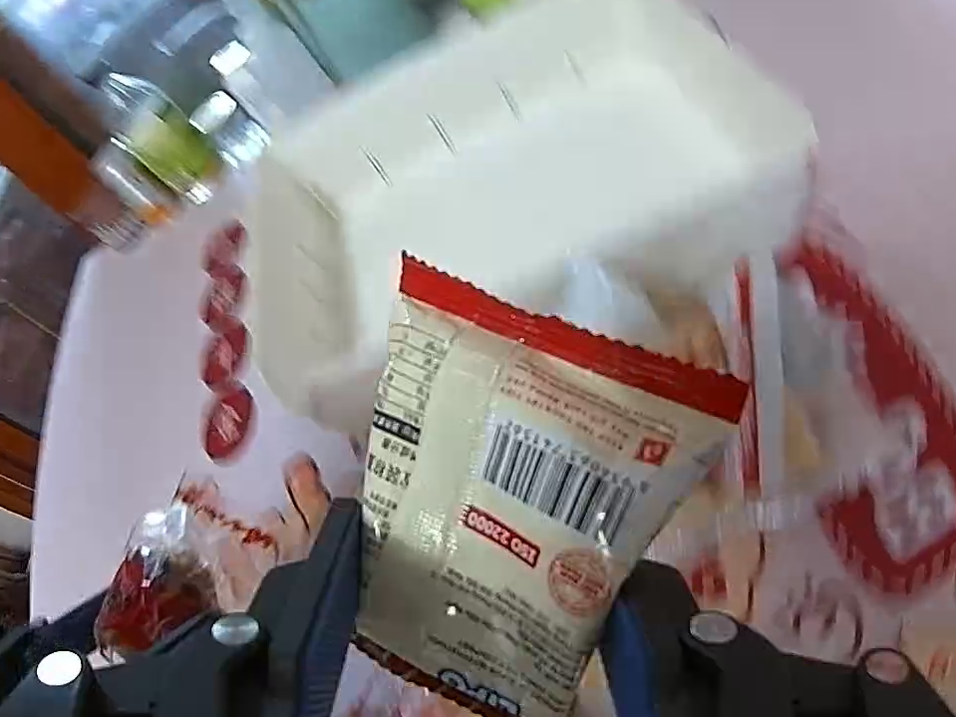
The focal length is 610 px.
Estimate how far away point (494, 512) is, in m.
0.098
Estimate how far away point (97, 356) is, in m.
0.576
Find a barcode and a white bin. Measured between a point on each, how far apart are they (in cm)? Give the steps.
Barcode: pixel (527, 476), depth ≈ 9.6 cm
White bin: pixel (519, 157), depth ≈ 43.3 cm
Difference across the image ≈ 16.6 cm
Depth difference = 43.3 - 9.6 = 33.7 cm
Total distance = √(difference across the image² + depth difference²) = √(16.6² + 33.7²) = 37.6 cm
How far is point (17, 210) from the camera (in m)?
1.467
